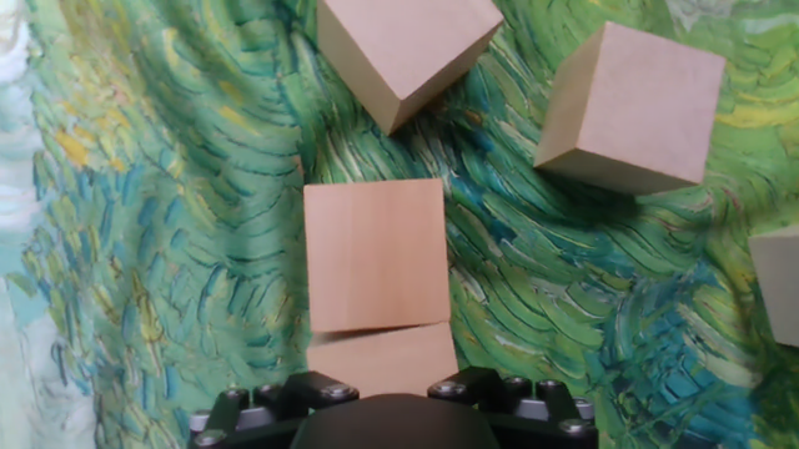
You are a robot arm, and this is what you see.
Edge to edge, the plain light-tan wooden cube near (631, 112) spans 7.5 cm.
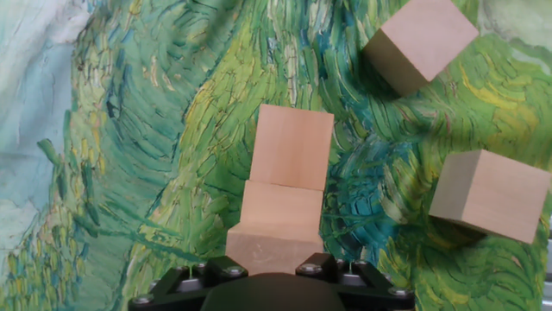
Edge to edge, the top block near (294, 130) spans 5.7 cm.
